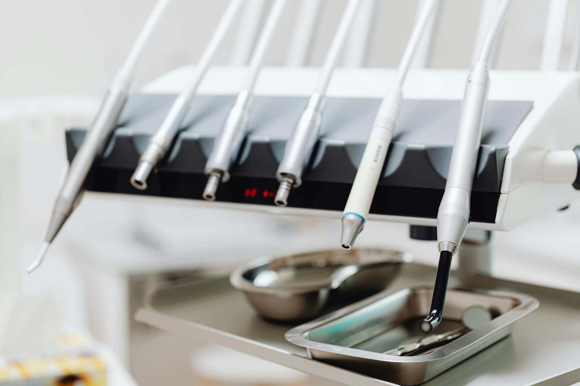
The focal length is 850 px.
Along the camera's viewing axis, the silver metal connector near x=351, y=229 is 24.8 inches out.
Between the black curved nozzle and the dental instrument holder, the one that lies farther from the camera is the dental instrument holder.
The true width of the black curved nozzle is 0.3 inches.
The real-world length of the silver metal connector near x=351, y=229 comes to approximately 1.1 inches.
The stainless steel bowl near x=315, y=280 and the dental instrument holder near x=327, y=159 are 9.6 inches apart.
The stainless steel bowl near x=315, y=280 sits 36.7 inches from the camera.
